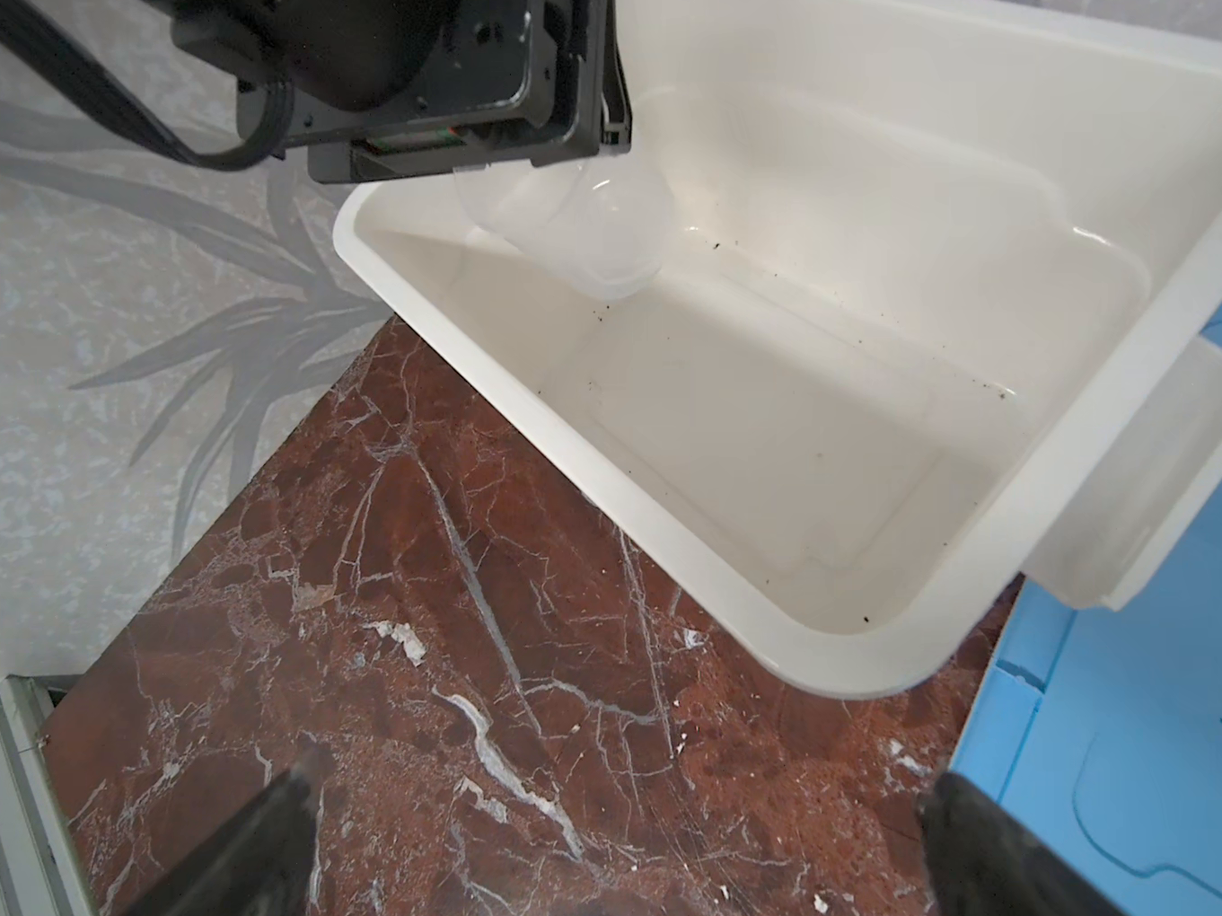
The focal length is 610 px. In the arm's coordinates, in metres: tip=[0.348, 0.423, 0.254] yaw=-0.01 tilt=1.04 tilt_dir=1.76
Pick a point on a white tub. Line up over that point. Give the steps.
White tub: pixel (983, 195)
Going straight down, the gripper lands at: (766, 823)
Error right in the image ≈ 0.139 m
Error up in the image ≈ 0.224 m
Image right, in the arm's axes = (cos(yaw), sin(yaw)) = (cos(-0.01), sin(-0.01)) = (1.000, -0.010)
Image up, in the arm's axes = (-sin(yaw), cos(yaw)) = (0.010, 1.000)
Move = error right · image right + error up · image up = 0.139 · (1.000, -0.010) + 0.224 · (0.010, 1.000) = (0.141, 0.223) m
Target = tip + move = (0.348, 0.423) + (0.141, 0.223) = (0.489, 0.646) m
Length of the move = √(0.141² + 0.223²) = 0.264 m
Lined up to begin with (within 0.02 m)? 0.264 ≥ 0.02, so no
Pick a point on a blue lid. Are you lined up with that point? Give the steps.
Blue lid: pixel (1168, 730)
Going straight down, the gripper lands at: (766, 823)
Error right in the image ≈ 0.171 m
Error up in the image ≈ 0.030 m
Image right, in the arm's axes = (cos(yaw), sin(yaw)) = (cos(-0.01), sin(-0.01)) = (1.000, -0.010)
Image up, in the arm's axes = (-sin(yaw), cos(yaw)) = (0.010, 1.000)
Move = error right · image right + error up · image up = 0.171 · (1.000, -0.010) + 0.030 · (0.010, 1.000) = (0.171, 0.028) m
Target = tip + move = (0.348, 0.423) + (0.171, 0.028) = (0.519, 0.451) m
Length of the move = √(0.171² + 0.028²) = 0.173 m
Lined up (within 0.02 m)? 0.173 ≥ 0.02, so no
